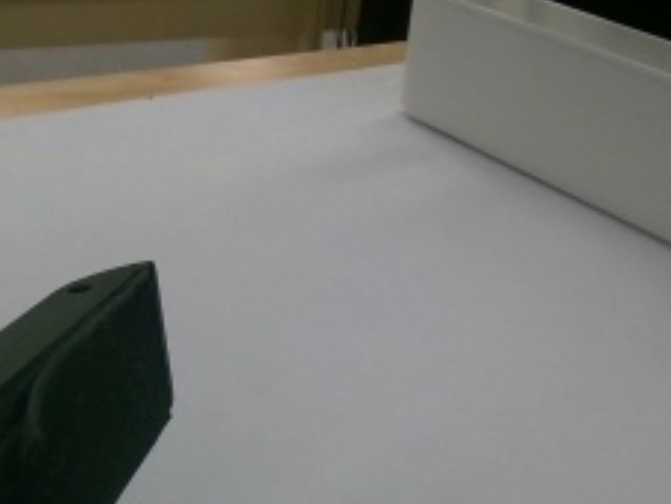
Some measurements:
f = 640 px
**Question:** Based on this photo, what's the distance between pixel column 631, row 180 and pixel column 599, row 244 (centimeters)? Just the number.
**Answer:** 4.7

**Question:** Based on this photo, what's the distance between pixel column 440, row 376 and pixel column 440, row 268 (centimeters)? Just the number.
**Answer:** 7.9

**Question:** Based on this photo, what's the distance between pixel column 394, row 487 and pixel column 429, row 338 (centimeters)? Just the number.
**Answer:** 8.1

